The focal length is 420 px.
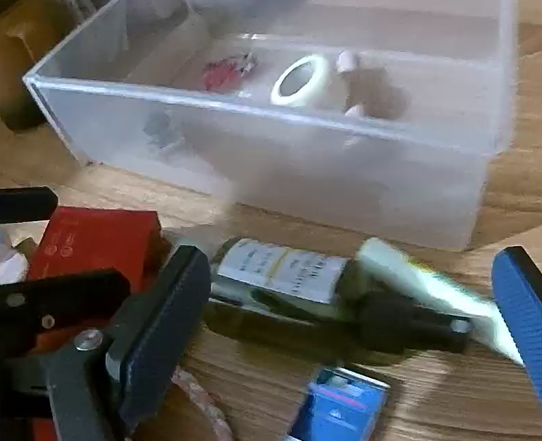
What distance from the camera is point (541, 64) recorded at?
8.95 inches

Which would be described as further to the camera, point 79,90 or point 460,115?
point 460,115

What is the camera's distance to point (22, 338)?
116 millimetres

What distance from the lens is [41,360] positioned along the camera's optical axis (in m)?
0.079

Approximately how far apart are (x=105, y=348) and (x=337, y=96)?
0.580ft

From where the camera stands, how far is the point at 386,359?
159mm

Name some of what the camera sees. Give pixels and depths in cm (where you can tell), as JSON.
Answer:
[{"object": "clear plastic bin", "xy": [288, 155]}, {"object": "white tape roll", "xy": [302, 80], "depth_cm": 22.9}, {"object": "red pouch", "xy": [96, 244], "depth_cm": 18.5}, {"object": "dark green bottle", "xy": [281, 285], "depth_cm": 14.4}, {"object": "small blue box", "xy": [336, 429], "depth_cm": 14.1}, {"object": "pale green tube", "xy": [425, 285], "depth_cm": 15.9}]

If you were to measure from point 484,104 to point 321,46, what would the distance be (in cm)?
13.0

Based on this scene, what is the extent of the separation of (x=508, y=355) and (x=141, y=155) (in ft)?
0.679

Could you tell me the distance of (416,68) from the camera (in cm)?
25.5

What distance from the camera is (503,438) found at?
125 millimetres

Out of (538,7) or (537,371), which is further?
(538,7)

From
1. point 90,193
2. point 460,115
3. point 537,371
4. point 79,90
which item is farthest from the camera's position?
point 90,193

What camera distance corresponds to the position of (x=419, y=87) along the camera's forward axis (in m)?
0.243

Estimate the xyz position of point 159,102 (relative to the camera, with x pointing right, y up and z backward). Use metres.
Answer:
(-0.049, 0.049, -0.173)

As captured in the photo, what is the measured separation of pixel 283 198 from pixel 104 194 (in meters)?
0.128

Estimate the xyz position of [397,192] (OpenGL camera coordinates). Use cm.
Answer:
(4.8, 1.0, -15.5)

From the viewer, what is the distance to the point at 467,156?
12.3cm
